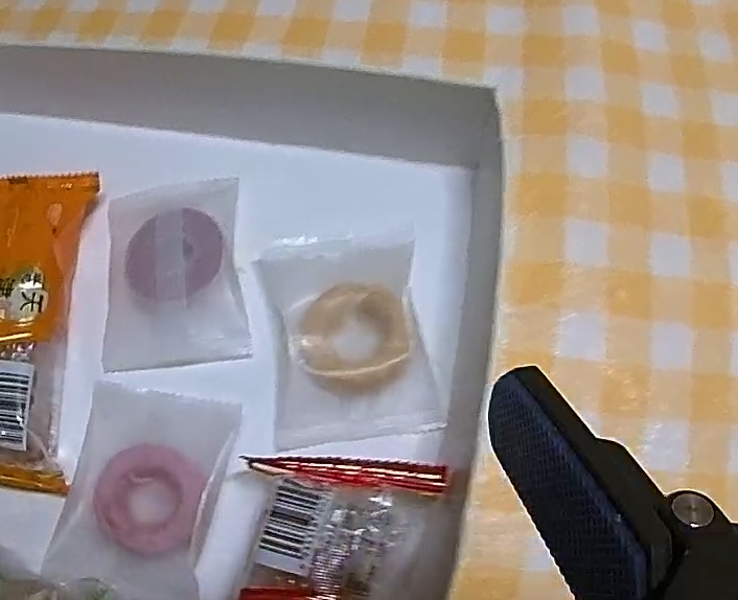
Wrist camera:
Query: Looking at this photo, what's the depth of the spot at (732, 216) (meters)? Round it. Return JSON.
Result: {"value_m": 0.25}
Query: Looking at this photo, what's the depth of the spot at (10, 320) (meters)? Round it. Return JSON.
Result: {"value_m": 0.21}
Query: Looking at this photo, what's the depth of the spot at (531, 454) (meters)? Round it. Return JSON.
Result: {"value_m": 0.10}
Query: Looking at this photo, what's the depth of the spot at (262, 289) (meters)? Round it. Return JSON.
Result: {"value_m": 0.24}
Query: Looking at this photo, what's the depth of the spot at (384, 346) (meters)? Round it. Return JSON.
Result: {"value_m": 0.23}
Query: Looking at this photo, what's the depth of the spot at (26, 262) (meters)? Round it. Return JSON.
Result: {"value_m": 0.22}
